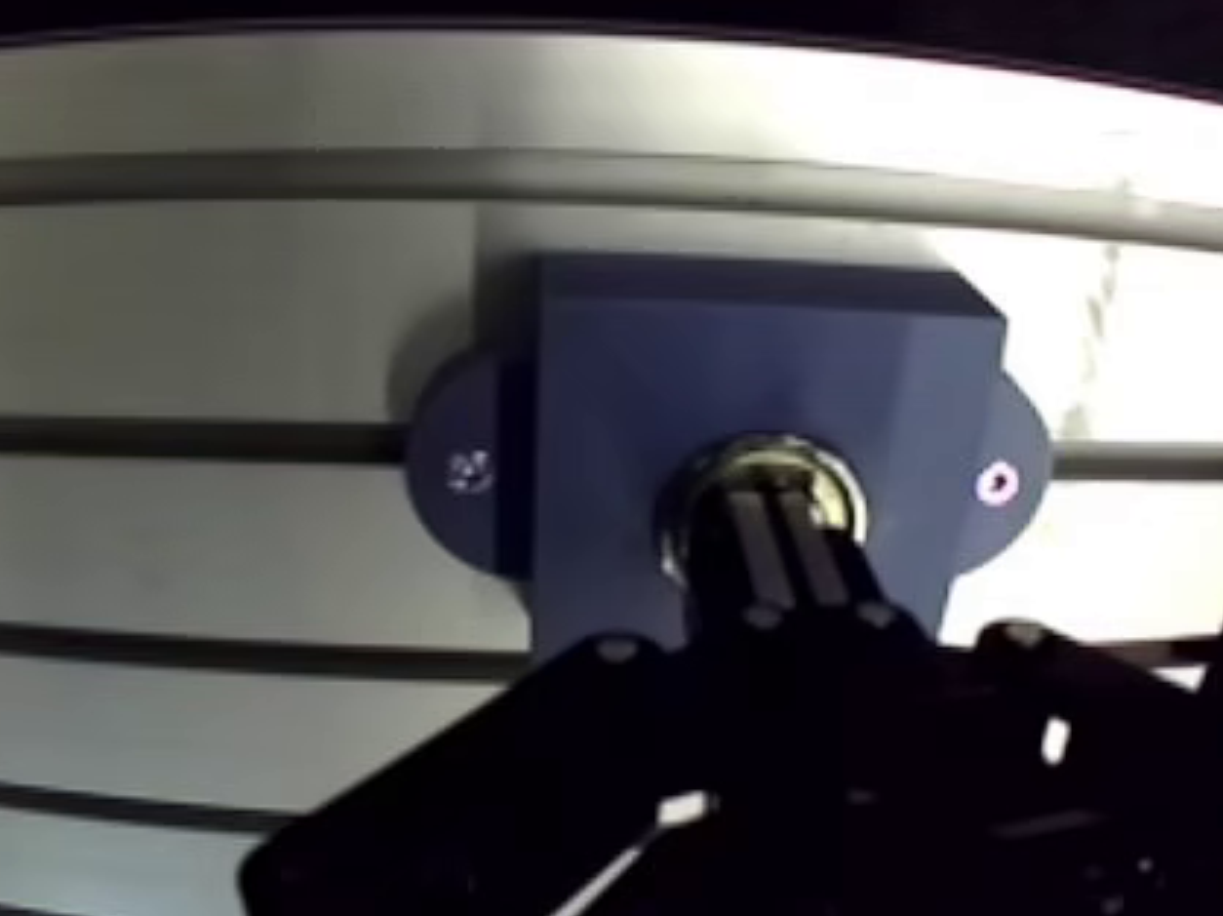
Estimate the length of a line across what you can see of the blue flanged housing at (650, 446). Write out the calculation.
Actual size ≈ 11.5 cm
Opposite edges: (404, 469), (1036, 412)
Apparent size = √((1036 − 404)² + (469 − 412)²) = 635 px
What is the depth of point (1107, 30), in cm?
19.0
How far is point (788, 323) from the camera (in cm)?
16.9
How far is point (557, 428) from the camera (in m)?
0.175
